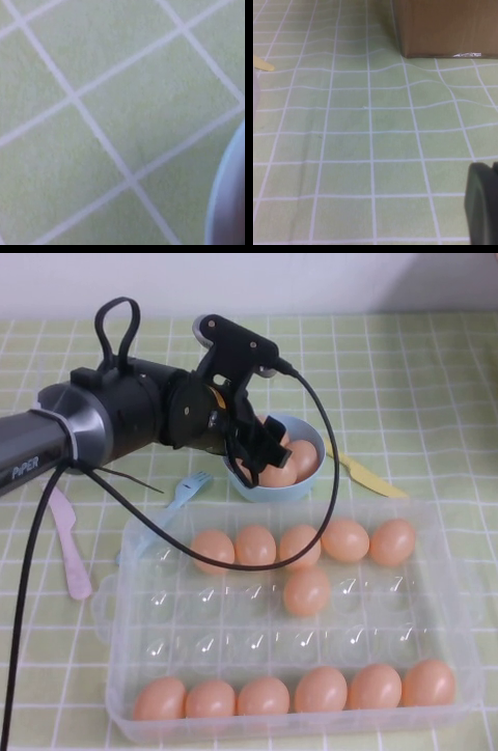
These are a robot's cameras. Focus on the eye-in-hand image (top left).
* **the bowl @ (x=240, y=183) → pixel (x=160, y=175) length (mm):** 58
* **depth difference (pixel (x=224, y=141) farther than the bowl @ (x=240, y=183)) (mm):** 56
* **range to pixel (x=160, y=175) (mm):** 229
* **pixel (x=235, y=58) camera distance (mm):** 245
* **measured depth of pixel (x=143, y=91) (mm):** 246
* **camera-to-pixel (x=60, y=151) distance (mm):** 242
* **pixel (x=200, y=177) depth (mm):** 226
